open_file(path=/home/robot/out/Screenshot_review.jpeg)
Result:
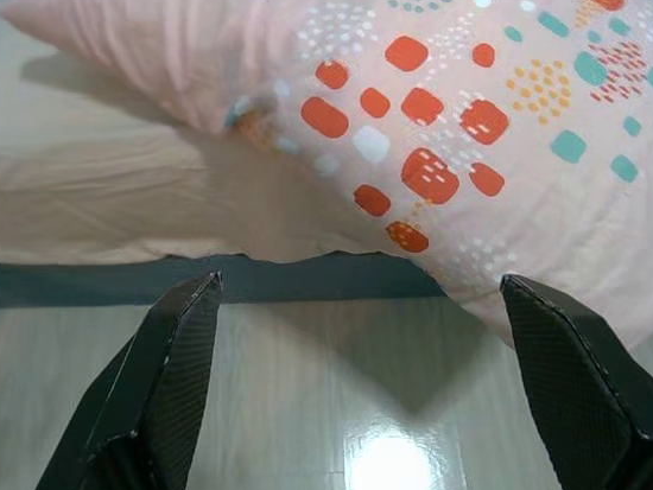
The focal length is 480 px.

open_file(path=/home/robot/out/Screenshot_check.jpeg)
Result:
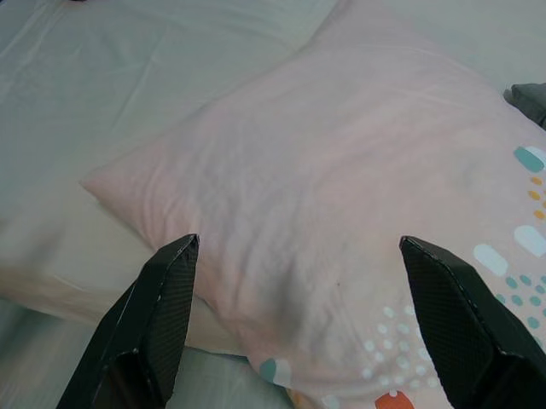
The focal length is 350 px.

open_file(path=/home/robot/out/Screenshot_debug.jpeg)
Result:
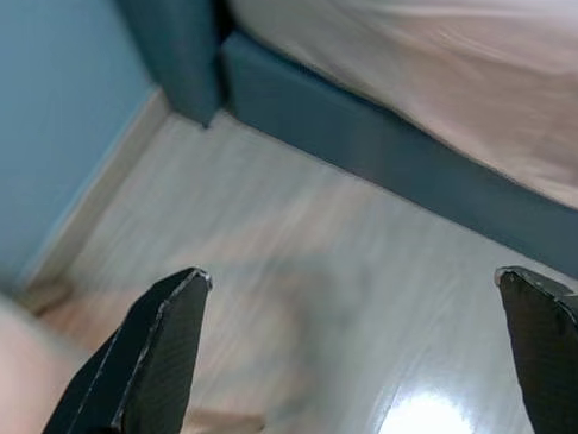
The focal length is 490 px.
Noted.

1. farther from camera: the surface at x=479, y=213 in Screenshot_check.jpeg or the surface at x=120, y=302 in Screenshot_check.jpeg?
It's the surface at x=479, y=213 in Screenshot_check.jpeg.
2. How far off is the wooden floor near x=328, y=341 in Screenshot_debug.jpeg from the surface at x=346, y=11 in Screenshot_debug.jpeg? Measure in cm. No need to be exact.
48 centimeters or so.
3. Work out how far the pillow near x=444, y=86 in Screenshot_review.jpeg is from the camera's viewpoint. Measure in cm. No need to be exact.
About 37 centimeters.
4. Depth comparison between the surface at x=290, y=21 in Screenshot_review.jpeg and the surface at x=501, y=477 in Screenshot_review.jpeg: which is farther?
I think the surface at x=501, y=477 in Screenshot_review.jpeg.
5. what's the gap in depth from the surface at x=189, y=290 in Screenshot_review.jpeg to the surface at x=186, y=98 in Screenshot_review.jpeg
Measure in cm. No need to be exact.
Something like 33 centimeters.
